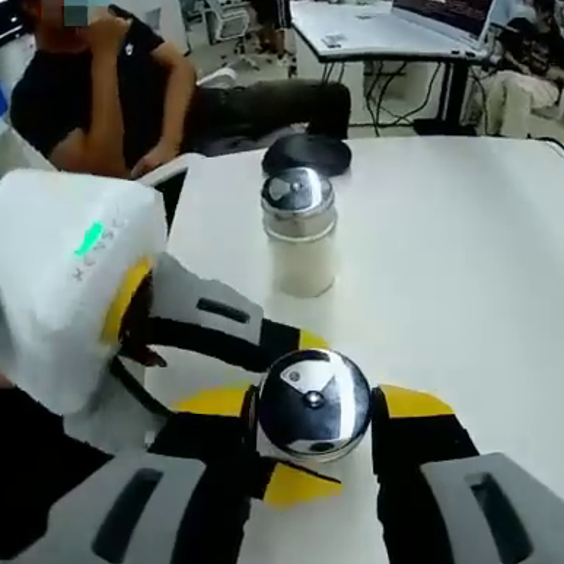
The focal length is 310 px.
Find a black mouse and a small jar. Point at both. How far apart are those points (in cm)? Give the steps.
Black mouse: at (325, 155), depth ≈ 32.6 cm
Small jar: at (299, 213), depth ≈ 16.9 cm
Offset across the image ≈ 8.7 cm
Depth offset = 32.6 − 16.9 = 15.7 cm
Straight-line distance = √(offset across the image² + depth offset²) = √(8.7² + 15.7²) = 17.9 cm
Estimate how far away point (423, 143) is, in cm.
37.4
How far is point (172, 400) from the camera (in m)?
0.180
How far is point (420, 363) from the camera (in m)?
0.193
